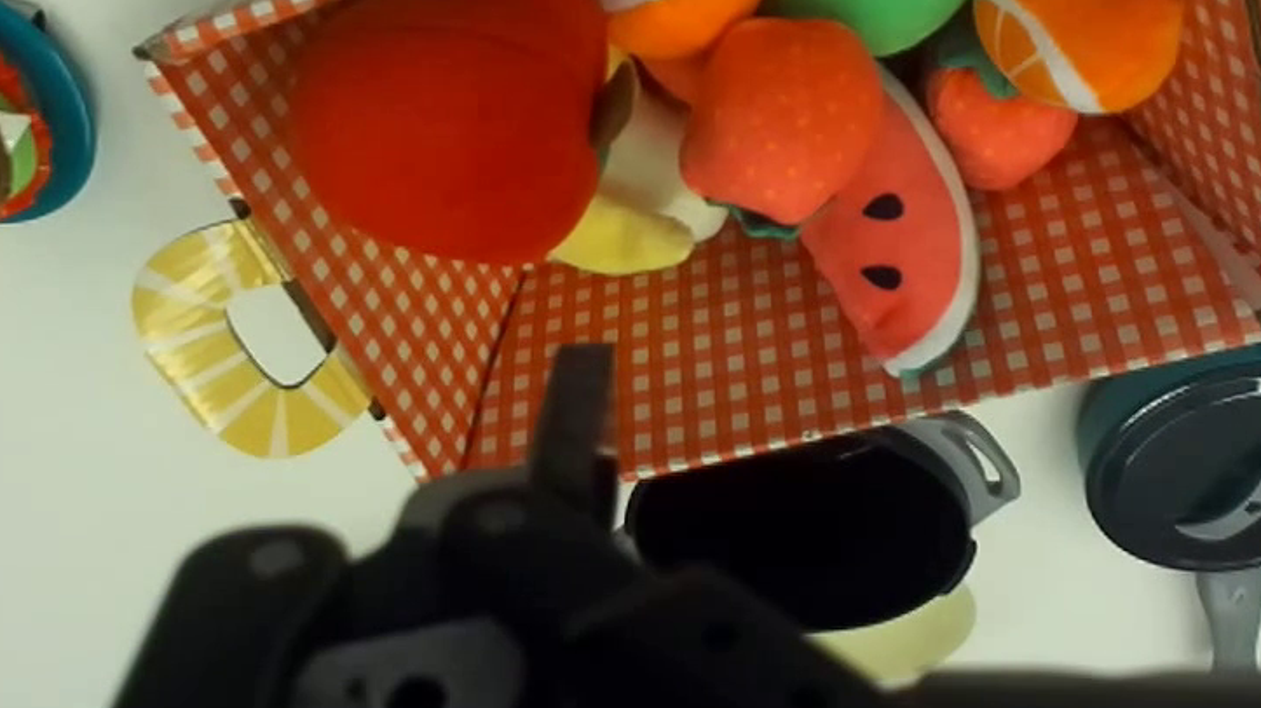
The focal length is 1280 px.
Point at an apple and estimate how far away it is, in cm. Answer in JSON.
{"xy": [443, 114], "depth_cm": 28.6}
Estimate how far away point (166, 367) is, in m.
0.35
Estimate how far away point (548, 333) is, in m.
0.45
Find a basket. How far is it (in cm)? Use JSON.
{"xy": [649, 349], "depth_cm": 43.3}
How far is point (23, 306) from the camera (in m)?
0.49
